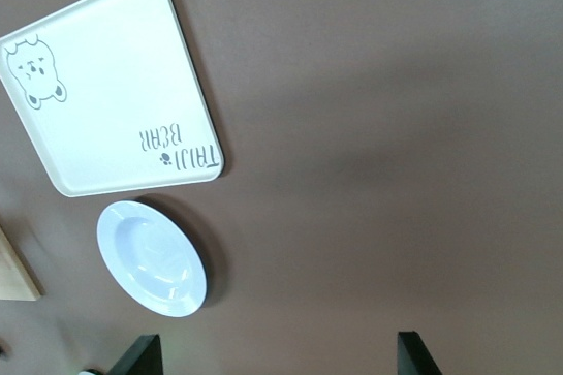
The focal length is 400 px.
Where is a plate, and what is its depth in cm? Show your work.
Location: (151, 258)
Edge pixels: (103, 211), (199, 307)
Size in the image = √((199 − 103)² + (307 − 211)²) = 136 px
Physical size ≈ 21.7 cm
Distance = focal length × physical size ÷ size in the image = 400 × 21.7 ÷ 136 = 63.8 cm
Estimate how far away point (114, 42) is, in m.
0.530
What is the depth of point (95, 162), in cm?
64.5
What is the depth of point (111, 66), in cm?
54.9
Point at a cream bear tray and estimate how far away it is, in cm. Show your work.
Location: (99, 88)
Edge pixels: (69, 5), (156, 187)
Size in the image = √((156 − 69)² + (187 − 5)²) = 202 px
Physical size ≈ 27.0 cm
Distance = focal length × physical size ÷ size in the image = 400 × 27.0 ÷ 202 = 53.5 cm
